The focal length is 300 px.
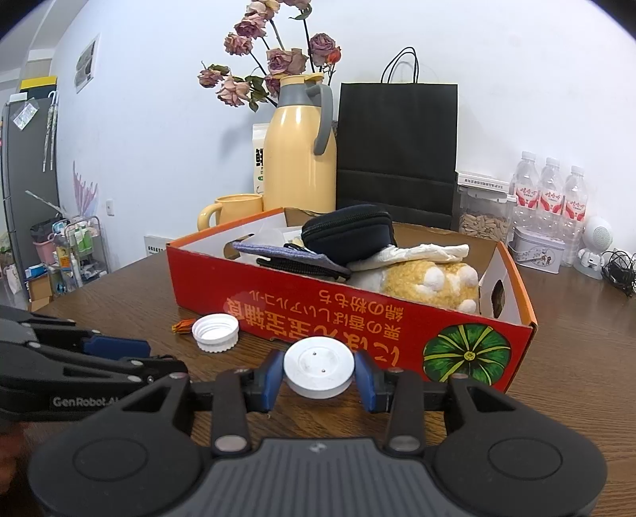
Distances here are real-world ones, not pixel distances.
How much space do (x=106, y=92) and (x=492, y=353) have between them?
186.8 centimetres

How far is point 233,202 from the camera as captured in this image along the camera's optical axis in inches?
20.03

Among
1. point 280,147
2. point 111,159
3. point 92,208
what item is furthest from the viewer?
point 92,208

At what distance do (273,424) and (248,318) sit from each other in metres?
0.104

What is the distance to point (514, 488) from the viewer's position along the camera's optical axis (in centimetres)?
3.6

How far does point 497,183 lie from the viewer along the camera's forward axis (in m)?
0.424

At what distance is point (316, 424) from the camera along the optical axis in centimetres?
17.3

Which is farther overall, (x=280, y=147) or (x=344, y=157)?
(x=344, y=157)

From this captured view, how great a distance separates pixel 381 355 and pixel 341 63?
71.7 centimetres

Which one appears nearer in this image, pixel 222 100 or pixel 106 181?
pixel 222 100

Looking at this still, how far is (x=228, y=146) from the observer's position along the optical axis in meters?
0.826

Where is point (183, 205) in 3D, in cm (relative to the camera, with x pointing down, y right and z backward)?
(-30.7, -51.2, -100.4)

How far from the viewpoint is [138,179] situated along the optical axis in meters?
1.087

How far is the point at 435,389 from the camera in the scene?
0.089m

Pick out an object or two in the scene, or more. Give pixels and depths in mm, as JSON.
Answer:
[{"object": "round white disc", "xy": [319, 368], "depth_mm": 139}, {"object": "red cardboard box", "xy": [318, 310], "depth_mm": 210}]

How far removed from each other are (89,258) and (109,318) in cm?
171.0

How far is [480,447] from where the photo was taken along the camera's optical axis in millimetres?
49

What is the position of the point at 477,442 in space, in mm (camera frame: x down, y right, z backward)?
(34, 34, -51)
